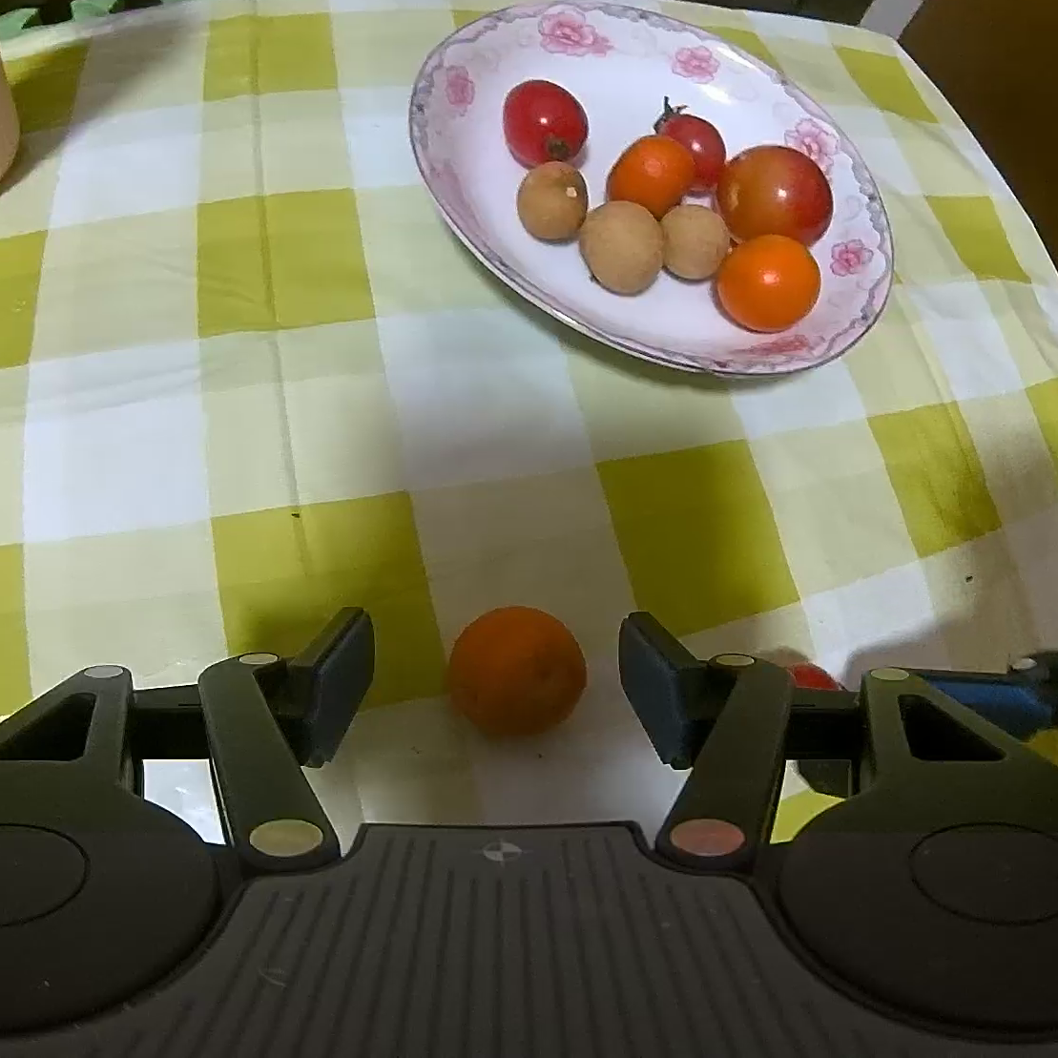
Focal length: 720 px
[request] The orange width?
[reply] 3.4 cm.
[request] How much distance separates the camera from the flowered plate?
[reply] 23.4 cm.
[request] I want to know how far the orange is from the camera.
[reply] 16.1 cm.
